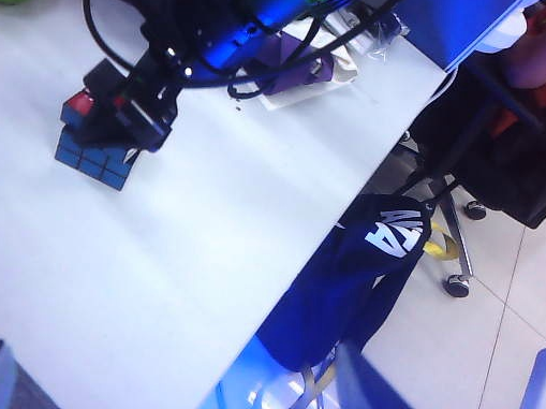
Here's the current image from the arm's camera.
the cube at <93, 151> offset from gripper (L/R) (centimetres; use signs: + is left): 8.7
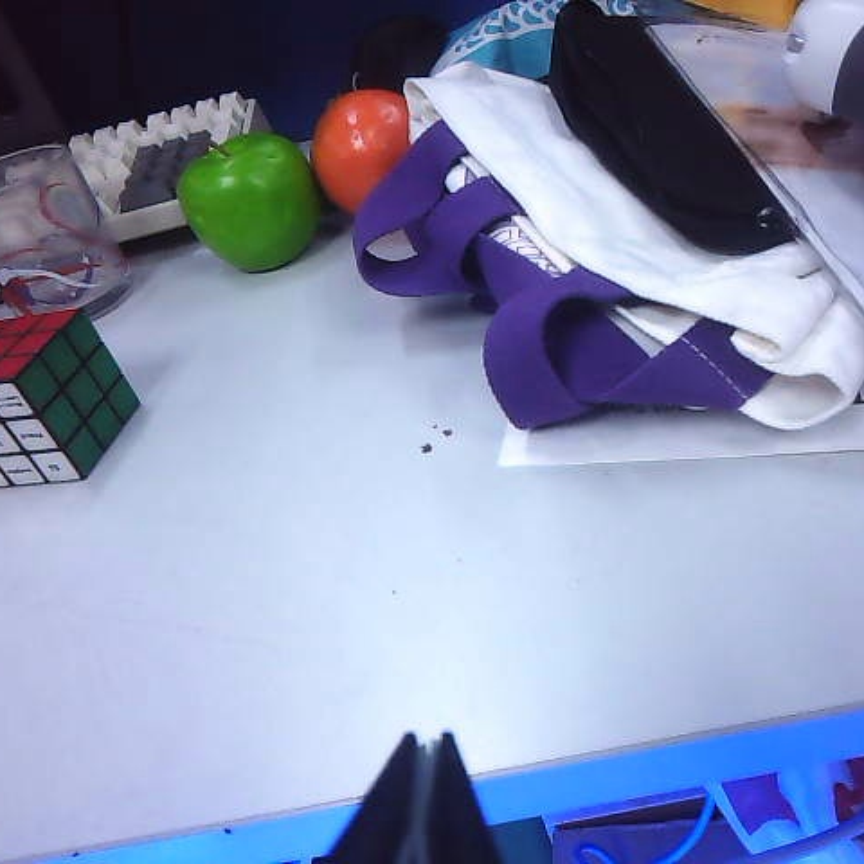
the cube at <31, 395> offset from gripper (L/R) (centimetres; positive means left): 19.3
